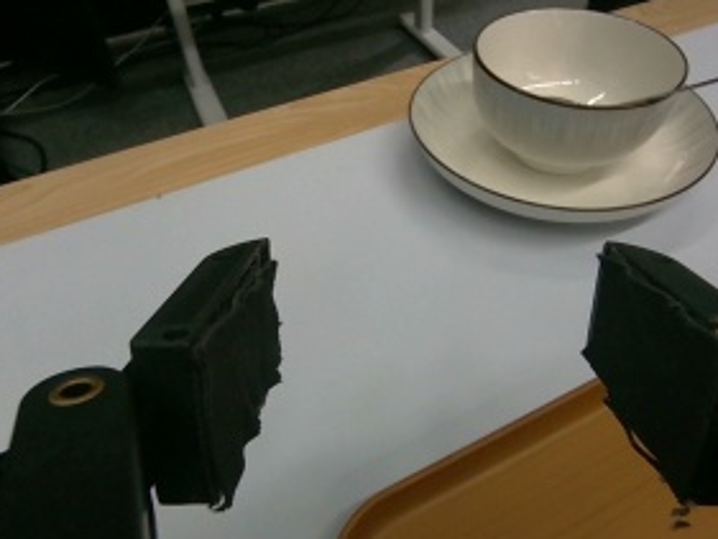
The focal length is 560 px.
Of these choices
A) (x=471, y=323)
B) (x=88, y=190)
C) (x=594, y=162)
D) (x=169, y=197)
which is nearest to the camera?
(x=471, y=323)

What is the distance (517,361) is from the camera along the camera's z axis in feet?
0.83

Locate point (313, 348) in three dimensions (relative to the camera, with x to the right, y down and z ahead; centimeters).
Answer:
(-2.2, 3.8, 26.6)

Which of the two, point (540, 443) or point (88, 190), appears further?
point (88, 190)

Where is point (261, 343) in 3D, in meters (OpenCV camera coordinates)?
(-0.016, 0.012, 0.092)

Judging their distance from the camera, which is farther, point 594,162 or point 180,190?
point 180,190

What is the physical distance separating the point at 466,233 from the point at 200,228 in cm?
15.5

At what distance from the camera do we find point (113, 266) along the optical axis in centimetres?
31.4

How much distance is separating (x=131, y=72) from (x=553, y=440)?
194.3 centimetres

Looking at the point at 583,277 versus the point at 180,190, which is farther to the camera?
the point at 180,190

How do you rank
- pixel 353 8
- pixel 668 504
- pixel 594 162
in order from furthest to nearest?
pixel 353 8, pixel 594 162, pixel 668 504

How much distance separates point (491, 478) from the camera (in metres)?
0.21

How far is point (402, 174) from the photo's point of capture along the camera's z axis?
351 millimetres

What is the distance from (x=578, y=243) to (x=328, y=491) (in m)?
0.19

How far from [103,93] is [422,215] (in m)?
1.74

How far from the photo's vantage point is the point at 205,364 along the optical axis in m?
0.07

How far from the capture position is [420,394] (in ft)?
0.80

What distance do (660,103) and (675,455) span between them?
0.24 metres

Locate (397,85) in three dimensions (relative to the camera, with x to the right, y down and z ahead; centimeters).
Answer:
(3.3, -15.6, 46.7)

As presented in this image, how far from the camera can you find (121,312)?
0.952ft

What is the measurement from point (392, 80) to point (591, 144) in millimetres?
238

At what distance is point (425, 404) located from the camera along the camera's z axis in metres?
0.24

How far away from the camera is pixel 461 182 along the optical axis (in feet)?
0.98
